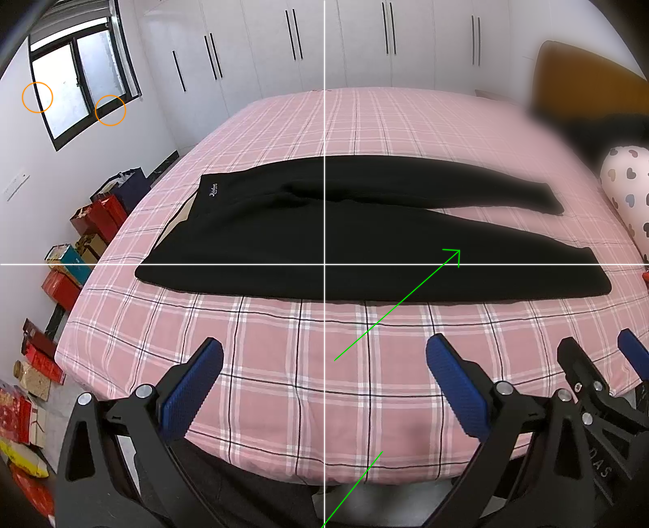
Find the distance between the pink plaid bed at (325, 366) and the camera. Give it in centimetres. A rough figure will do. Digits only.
26
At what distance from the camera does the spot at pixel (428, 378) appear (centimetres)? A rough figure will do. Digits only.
23
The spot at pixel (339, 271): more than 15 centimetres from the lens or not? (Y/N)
Y
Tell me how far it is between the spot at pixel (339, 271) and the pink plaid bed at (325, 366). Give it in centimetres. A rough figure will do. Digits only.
13
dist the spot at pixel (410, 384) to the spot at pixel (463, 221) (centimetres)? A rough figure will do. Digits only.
28
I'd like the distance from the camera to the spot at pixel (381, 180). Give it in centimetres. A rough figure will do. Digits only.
45
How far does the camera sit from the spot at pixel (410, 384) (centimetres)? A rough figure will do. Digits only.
23
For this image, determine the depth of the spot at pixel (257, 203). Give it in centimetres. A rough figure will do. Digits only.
42
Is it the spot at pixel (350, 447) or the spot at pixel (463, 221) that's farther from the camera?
spot at pixel (463, 221)
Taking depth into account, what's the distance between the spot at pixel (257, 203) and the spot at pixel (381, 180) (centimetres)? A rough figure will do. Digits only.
23
